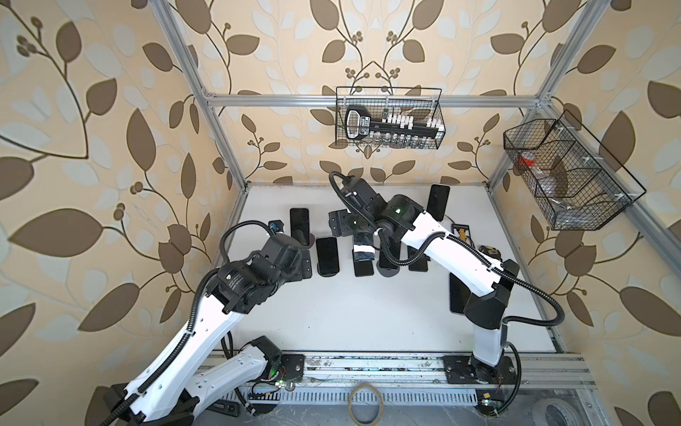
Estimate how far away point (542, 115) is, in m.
0.918
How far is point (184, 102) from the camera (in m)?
0.866
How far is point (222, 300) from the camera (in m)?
0.426
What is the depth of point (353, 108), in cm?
82.0
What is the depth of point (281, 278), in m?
0.504
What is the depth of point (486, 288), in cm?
45.5
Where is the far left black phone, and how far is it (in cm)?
(299, 222), 97.3 cm
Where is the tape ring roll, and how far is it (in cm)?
(380, 399), 70.3 cm
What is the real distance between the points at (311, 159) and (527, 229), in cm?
92.8
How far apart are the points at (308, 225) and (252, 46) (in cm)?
60.8
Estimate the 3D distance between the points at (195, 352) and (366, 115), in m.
0.738
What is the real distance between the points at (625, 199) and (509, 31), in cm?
56.5
